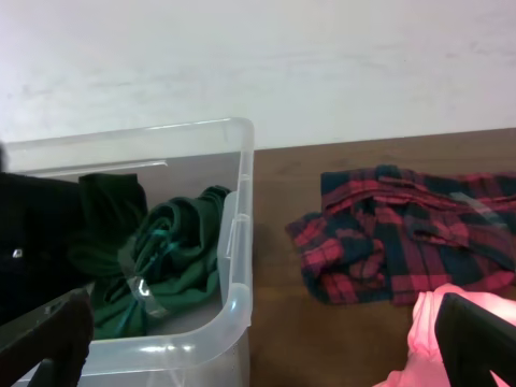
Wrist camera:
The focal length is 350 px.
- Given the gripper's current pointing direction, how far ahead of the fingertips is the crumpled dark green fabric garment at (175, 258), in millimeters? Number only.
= 150
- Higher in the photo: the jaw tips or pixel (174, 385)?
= the jaw tips
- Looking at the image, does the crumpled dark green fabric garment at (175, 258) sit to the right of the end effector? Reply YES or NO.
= NO
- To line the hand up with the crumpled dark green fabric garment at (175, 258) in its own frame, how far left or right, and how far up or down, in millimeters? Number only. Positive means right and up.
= -68, -86
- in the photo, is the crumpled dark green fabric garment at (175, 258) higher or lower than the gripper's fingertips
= higher
